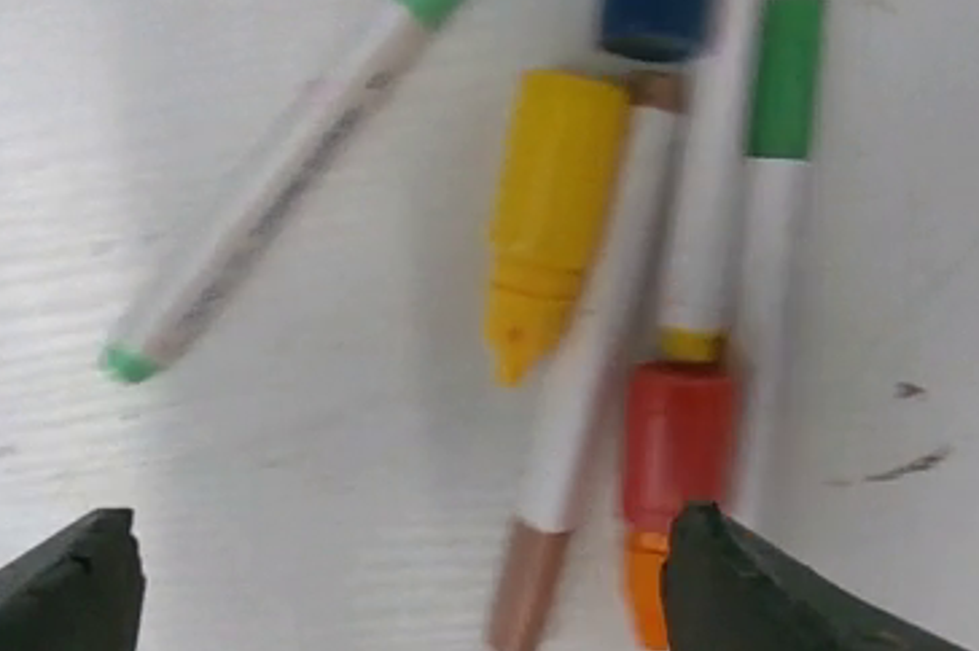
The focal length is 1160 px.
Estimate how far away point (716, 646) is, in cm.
12.2
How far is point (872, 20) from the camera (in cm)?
22.4
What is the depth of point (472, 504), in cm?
24.7
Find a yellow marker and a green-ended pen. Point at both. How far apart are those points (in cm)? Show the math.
Yellow marker: at (571, 119), depth ~ 21.3 cm
Green-ended pen: at (184, 299), depth ~ 23.2 cm
Gap in the image plane ~ 8.1 cm
Depth gap = 23.2 - 21.3 = 1.9 cm
Straight-line distance = sqrt(gap in the image plane**2 + depth gap**2) = sqrt(8.1**2 + 1.9**2) = 8.3 cm
